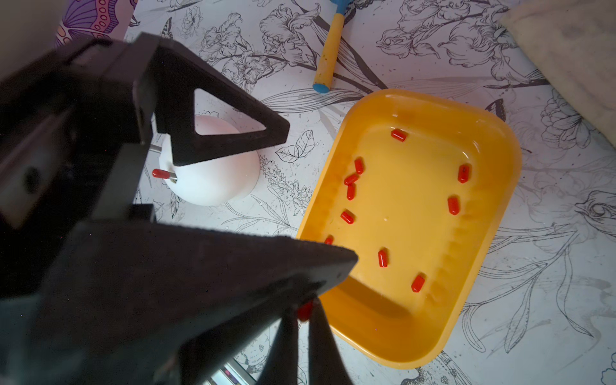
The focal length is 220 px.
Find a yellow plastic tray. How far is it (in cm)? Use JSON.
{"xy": [394, 322], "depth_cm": 26.0}
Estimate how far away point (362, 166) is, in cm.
29.3
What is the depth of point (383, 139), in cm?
28.7
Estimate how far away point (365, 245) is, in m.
0.282
